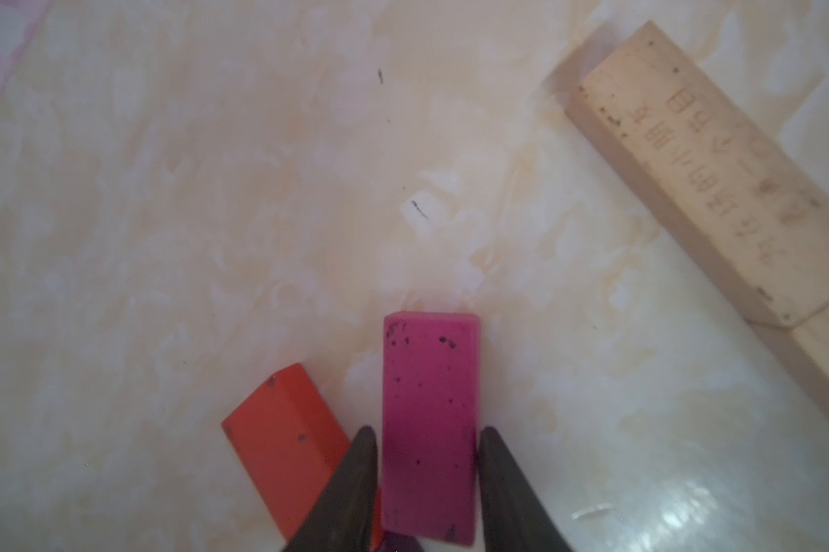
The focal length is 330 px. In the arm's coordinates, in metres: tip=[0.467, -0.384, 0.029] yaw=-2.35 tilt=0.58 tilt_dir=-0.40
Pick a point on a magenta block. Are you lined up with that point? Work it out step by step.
Magenta block: at (427, 372)
Spot straight below the gripper: (428, 439)
Error right in the picture ≈ -0.001 m
Error up in the picture ≈ 0.018 m
Picture right, in the arm's axes = (cos(yaw), sin(yaw)) = (cos(-2.35), sin(-2.35)) = (-0.703, -0.711)
Picture up, in the arm's axes = (-sin(yaw), cos(yaw)) = (0.711, -0.703)
Move = error right × picture right + error up × picture up = -0.001 × (-0.703, -0.711) + 0.018 × (0.711, -0.703) = (0.014, -0.012) m
Target = tip + move = (0.467, -0.384) + (0.014, -0.012) = (0.481, -0.396) m
Distance to move = √(0.014² + (-0.012)²) = 0.018 m
Lined up (within 0.02 m)? 0.018 < 0.02, so yes
